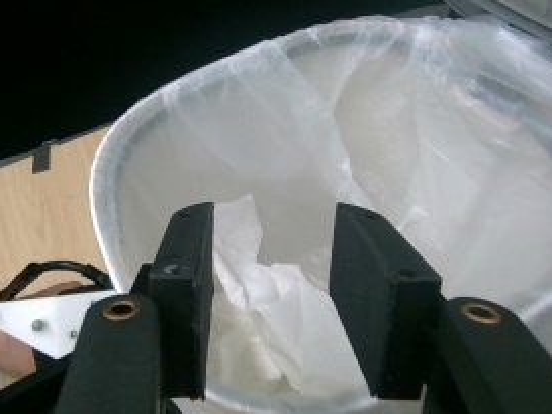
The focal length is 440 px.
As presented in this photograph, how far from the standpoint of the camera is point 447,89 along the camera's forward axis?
0.236 m

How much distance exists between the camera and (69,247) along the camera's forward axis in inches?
17.95

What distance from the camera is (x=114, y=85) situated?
125.2 centimetres

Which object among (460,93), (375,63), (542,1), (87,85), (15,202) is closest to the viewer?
(542,1)

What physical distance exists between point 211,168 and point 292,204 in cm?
6.3

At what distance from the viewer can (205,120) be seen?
0.238 m

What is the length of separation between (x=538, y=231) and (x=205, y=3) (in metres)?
1.182

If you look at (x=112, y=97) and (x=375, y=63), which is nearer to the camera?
(x=375, y=63)

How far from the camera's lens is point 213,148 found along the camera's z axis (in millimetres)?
248

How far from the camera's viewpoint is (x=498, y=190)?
0.786 ft

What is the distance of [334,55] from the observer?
25.7 centimetres

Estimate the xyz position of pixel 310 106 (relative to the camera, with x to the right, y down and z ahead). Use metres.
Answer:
(0.020, -0.060, 0.262)

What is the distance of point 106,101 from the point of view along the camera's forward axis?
1.281m

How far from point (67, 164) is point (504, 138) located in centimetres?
48.8

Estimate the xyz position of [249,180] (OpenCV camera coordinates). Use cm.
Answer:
(-1.7, -1.6, 27.0)

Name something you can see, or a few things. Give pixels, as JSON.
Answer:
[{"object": "clear plastic liner", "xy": [451, 146]}]

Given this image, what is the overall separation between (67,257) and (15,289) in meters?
0.146

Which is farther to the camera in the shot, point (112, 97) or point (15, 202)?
point (112, 97)
